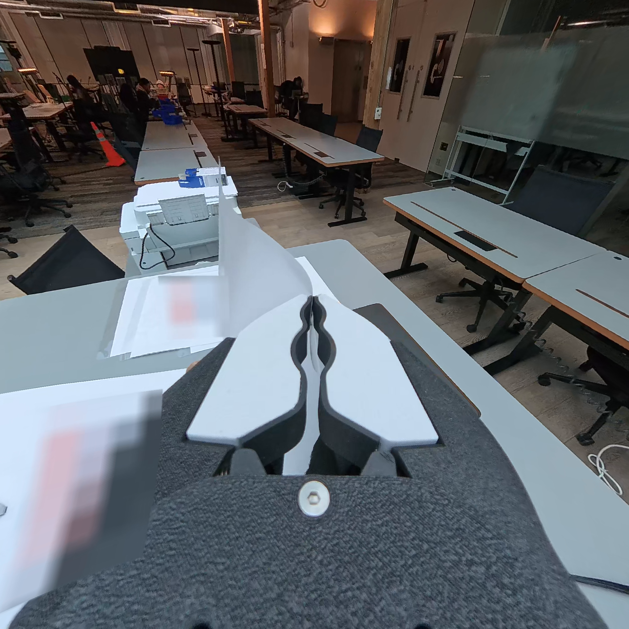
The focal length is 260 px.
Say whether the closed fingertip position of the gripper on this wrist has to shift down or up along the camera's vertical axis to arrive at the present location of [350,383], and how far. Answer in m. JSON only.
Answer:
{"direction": "down", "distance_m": 0.029}

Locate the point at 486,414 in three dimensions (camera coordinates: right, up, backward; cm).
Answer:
(23.6, -13.7, -36.1)

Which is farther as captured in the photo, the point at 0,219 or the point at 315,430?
the point at 0,219

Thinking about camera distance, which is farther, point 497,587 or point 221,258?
point 221,258

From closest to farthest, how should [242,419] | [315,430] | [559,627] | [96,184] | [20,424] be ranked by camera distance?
[559,627], [242,419], [315,430], [20,424], [96,184]

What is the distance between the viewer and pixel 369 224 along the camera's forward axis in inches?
138.20

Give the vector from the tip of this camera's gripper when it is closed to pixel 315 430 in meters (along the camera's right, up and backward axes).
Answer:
(0.002, -0.139, -0.152)

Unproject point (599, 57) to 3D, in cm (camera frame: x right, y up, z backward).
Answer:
(285.2, 256.7, -263.9)

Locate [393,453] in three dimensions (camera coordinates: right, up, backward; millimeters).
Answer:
(19, -33, -62)

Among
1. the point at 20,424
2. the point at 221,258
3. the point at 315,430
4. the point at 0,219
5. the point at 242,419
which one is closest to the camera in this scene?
the point at 242,419

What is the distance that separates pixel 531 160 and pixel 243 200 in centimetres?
401.6

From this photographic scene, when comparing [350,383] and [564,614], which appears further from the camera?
[350,383]

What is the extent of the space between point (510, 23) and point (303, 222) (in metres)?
3.358

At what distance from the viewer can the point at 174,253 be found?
1.204 metres

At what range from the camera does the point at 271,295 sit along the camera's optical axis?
14.4 cm

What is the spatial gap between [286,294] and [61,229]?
4.544m

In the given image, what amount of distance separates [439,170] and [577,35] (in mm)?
2020

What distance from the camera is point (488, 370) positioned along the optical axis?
179.4 cm

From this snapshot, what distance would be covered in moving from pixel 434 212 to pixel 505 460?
2195 millimetres

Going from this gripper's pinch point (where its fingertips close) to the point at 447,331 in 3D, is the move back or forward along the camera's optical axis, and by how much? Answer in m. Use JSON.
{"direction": "forward", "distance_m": 1.967}

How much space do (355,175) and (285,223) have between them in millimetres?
1104

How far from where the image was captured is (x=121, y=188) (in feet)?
14.382

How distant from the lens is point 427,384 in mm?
79

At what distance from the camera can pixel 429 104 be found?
4.892 m

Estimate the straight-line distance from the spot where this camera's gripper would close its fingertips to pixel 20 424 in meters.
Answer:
0.443

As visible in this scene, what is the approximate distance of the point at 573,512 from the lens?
282mm

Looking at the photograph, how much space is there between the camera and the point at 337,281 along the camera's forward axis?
582mm
